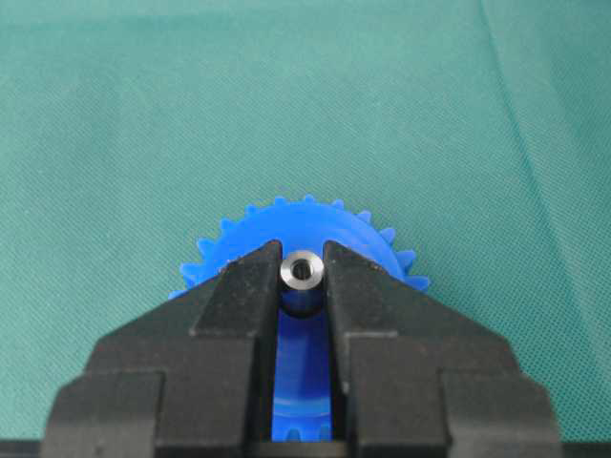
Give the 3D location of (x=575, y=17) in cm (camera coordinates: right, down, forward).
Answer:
(12.0, -9.7, 27.2)

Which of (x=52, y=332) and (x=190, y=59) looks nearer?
(x=52, y=332)

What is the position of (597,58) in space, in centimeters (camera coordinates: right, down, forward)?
(12.5, -7.6, 26.2)

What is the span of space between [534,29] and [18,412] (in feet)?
0.824

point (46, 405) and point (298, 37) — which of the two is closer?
point (46, 405)

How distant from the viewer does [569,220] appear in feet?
0.752

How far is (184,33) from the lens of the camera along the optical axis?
10.50 inches

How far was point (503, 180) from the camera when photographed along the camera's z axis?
0.236 metres

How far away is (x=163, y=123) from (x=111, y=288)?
0.233 ft

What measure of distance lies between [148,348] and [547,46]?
0.237 meters

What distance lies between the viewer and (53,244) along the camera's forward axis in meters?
0.224

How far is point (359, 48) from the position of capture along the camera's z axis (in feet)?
0.866

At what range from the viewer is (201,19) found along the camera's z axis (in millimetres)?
270

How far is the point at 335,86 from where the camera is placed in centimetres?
25.5

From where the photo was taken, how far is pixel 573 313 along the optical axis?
0.701 ft

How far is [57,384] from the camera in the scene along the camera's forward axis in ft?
0.666

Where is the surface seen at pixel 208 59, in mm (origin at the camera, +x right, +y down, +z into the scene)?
(-39, -75, 261)

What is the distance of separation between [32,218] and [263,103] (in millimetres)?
99

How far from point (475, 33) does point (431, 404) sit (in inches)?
8.77

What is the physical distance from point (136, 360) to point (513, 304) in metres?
0.159

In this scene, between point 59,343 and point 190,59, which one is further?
point 190,59
